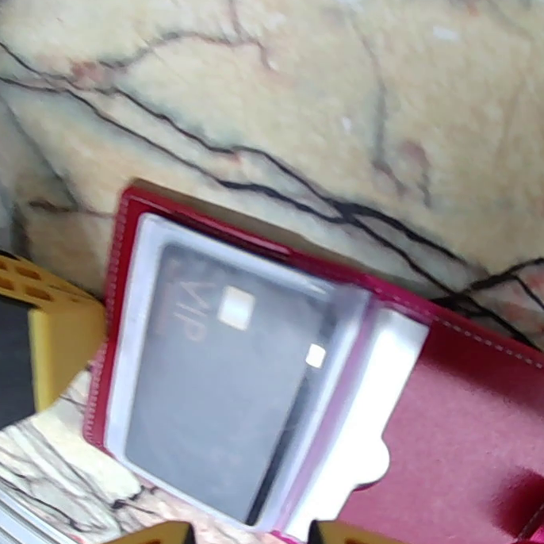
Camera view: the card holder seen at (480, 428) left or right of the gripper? right
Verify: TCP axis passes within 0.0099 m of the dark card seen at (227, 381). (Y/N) N
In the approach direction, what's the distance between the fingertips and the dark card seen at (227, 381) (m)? 0.057
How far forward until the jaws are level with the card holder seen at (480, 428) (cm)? 3.1
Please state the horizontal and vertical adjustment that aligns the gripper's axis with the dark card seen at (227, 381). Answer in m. left 0.011, down 0.021
